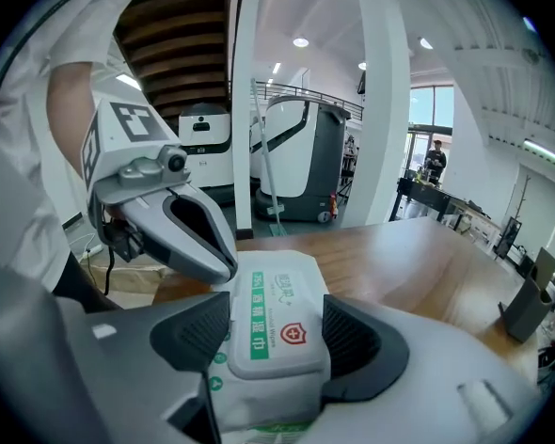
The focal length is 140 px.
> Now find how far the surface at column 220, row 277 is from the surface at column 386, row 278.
Estimated: 25.2 cm.
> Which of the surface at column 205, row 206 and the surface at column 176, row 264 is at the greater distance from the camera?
The surface at column 205, row 206 is further.
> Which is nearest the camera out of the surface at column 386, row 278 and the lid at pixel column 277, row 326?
the lid at pixel column 277, row 326
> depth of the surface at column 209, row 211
About 13.9 cm.
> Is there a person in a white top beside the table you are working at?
Yes, a person in a white top is standing at the left.
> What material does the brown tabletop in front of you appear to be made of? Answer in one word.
Wood
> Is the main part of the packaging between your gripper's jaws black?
No, the packaging is mostly white.
